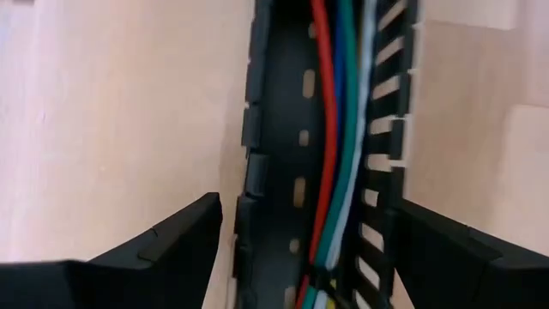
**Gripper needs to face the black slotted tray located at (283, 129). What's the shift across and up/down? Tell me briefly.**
Approximately 0 inches left and 1 inch up.

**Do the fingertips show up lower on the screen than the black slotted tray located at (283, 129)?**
Yes.

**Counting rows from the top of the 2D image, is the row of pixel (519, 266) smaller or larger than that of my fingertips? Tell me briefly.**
The row number is larger for pixel (519, 266).

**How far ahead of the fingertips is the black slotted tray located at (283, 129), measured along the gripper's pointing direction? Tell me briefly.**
That'd be 1 inch.

